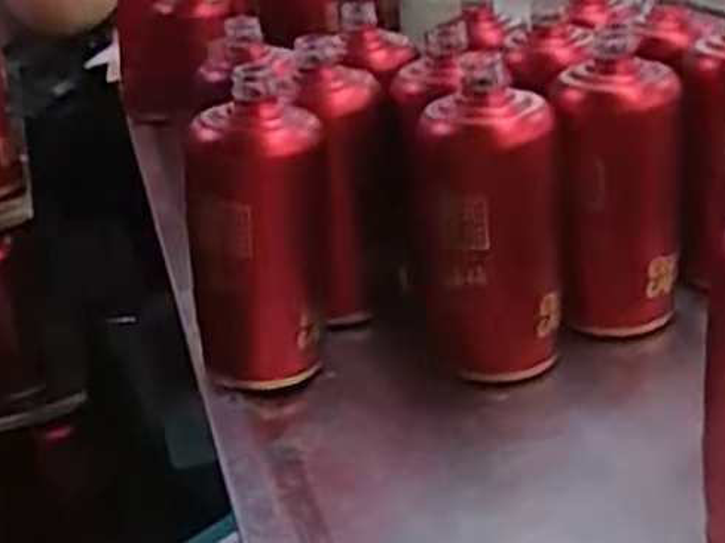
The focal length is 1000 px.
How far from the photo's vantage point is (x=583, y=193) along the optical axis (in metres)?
0.61

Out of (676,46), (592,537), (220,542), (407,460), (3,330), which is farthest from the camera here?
(3,330)

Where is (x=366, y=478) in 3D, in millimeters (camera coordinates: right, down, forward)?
(2, 115, 553)

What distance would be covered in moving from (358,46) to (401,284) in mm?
219

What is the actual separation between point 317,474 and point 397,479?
44 millimetres

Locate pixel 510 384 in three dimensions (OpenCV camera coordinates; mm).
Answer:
(90, 69, 605)

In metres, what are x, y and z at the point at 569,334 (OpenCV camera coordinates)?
(0.134, 0.041, 0.640)

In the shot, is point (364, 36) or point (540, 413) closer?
point (540, 413)

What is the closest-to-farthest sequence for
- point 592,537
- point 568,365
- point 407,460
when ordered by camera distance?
point 592,537, point 407,460, point 568,365

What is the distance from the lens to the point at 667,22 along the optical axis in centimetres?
73.5

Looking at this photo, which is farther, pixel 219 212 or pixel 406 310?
pixel 406 310

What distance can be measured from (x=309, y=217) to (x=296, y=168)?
0.04 m

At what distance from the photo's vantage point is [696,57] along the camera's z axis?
65.7 centimetres

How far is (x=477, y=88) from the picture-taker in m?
0.58

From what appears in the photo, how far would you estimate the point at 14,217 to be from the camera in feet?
3.04

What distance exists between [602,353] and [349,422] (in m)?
0.17

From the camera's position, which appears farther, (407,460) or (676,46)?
(676,46)

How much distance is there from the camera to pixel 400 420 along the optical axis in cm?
60.2

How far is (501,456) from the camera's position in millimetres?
554

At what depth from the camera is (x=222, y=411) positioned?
2.021ft

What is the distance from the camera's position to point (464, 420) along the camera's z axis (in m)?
0.58

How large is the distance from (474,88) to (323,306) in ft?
0.58

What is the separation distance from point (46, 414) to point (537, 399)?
594mm
